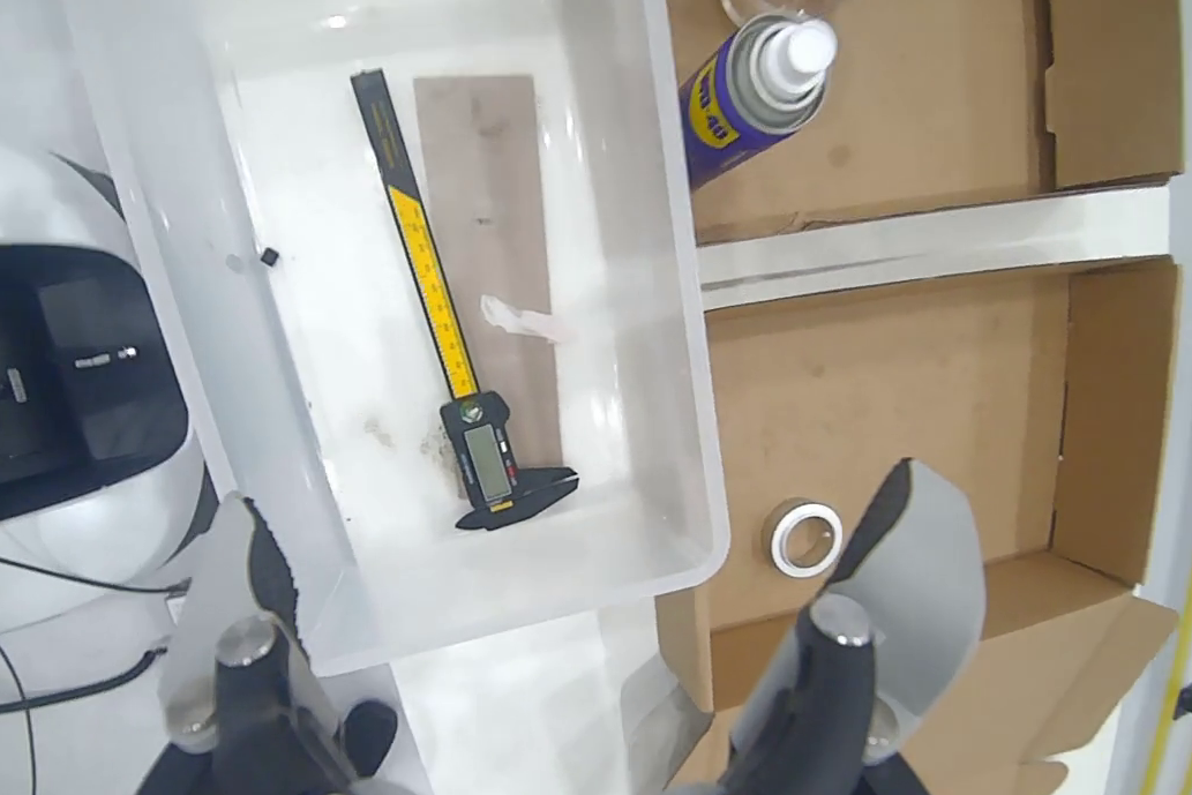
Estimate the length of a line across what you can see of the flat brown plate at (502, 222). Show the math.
Physical span ≈ 5.3 cm
Opposite edges: (447, 275), (547, 267)
Span in pixels = √((547 − 447)² + (275 − 267)²) = 100 px
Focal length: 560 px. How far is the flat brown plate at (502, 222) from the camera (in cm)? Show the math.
Distance from the camera = focal length × physical span / span in pixels = 560 × 5.3 / 100 = 29.7 cm
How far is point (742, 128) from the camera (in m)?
0.21
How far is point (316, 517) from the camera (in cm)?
29.4
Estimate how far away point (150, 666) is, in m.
0.99
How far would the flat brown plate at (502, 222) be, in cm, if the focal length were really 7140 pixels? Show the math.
Distance from the camera = focal length × physical span / span in pixels = 7140 × 5.3 / 100 = 378.4 cm
